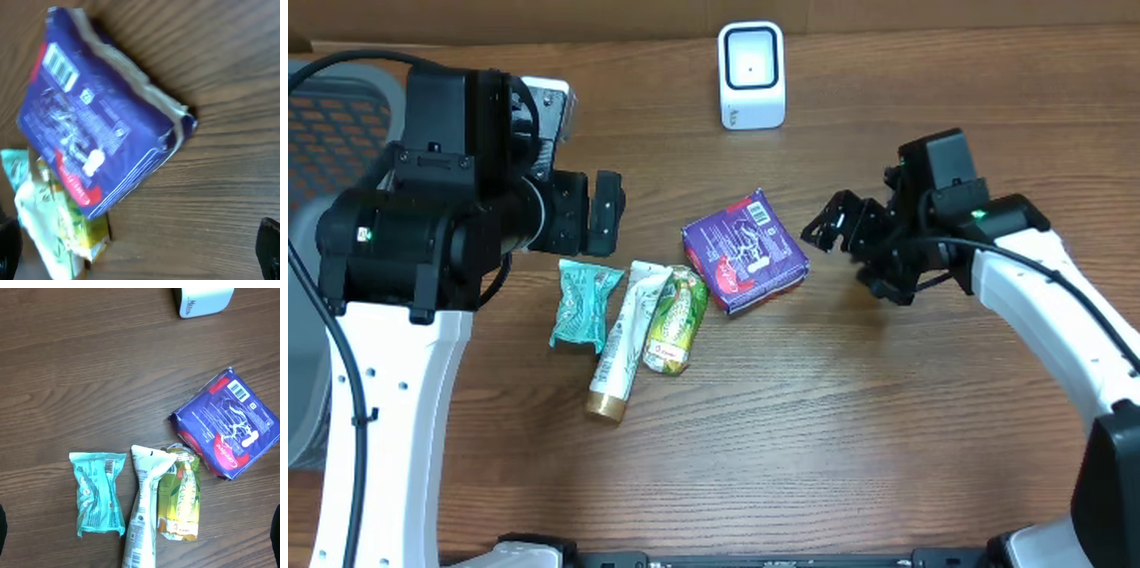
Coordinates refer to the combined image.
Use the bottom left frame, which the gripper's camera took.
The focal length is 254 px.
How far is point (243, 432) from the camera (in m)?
0.363
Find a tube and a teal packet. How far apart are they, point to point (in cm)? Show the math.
Tube: at (145, 506), depth ≈ 34.6 cm
Teal packet: at (98, 494), depth ≈ 37.5 cm
Offset in the image plane ≈ 6.8 cm
Depth offset = 37.5 - 34.6 = 2.9 cm
Straight-line distance = √(offset in the image plane² + depth offset²) = √(6.8² + 2.9²) = 7.4 cm
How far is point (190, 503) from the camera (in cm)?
35.8
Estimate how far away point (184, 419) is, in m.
0.365
